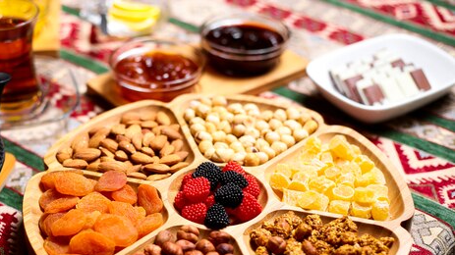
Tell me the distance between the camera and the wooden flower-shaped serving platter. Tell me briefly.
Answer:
68.5 centimetres from the camera.
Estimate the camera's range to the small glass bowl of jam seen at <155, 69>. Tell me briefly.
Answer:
Close to 90.3 centimetres.
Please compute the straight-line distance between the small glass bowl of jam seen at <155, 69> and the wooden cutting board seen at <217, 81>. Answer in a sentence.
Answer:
They're about 6.1 centimetres apart.
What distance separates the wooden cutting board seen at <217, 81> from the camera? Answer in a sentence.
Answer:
It's about 92.4 centimetres away.
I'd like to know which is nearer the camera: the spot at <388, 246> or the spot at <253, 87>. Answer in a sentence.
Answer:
I'd say the spot at <388, 246>.
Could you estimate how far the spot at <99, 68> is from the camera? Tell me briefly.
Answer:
About 96.3 centimetres.
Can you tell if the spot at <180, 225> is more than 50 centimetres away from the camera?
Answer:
yes
